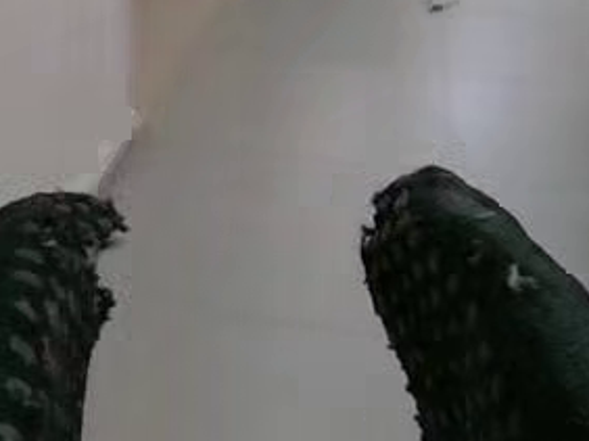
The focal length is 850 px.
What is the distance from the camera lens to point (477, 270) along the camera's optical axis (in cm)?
8.1

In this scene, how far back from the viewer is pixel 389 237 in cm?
9.6

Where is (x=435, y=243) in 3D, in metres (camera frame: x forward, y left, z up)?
(0.087, -0.014, -0.002)

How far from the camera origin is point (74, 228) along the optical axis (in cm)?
8.5

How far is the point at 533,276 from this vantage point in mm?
78

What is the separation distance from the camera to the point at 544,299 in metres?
0.075

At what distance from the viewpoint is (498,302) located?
0.253 feet

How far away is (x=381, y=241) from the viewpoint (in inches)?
3.94

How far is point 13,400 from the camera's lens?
64 millimetres

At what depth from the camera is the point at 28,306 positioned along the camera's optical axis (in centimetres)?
7.1
